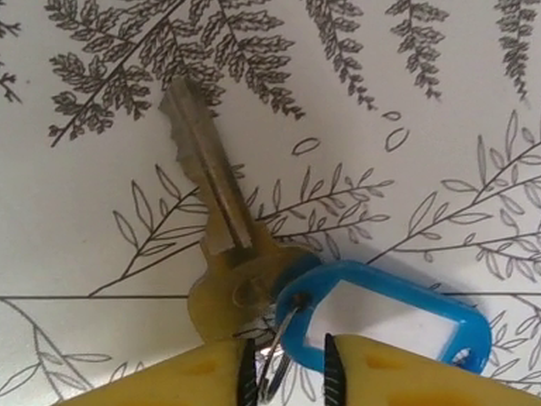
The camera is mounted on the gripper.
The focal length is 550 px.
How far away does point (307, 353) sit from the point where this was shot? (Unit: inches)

4.1 in

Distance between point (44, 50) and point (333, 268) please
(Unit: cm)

6.0 cm

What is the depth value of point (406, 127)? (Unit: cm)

9.8 cm

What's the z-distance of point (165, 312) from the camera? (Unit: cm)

10.0 cm

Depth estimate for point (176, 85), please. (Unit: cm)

8.8 cm

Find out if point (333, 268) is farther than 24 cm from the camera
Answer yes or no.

No

